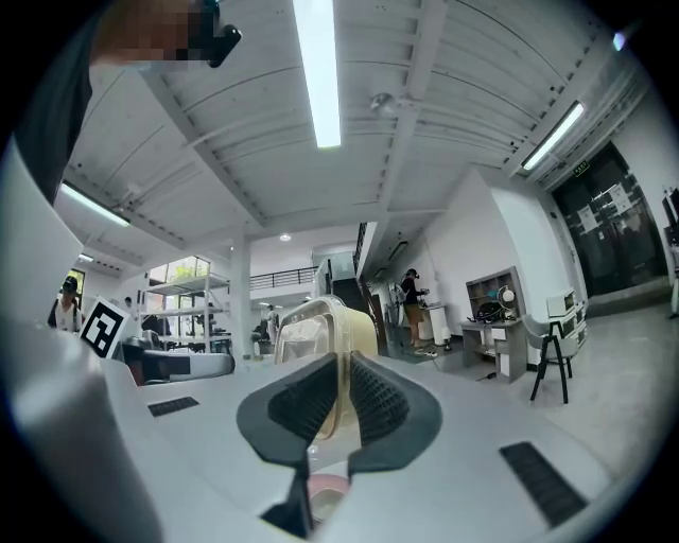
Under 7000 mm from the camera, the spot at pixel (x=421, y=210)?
Yes.
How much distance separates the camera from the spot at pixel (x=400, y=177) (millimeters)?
2259 mm, roughly.
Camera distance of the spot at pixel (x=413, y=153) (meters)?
Depth: 1.813 m.
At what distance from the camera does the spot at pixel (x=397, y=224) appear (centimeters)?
Its depth is about 367.7 cm.
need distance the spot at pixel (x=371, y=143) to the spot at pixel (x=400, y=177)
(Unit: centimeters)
approx 81.8 cm
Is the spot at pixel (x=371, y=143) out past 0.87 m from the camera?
Yes.
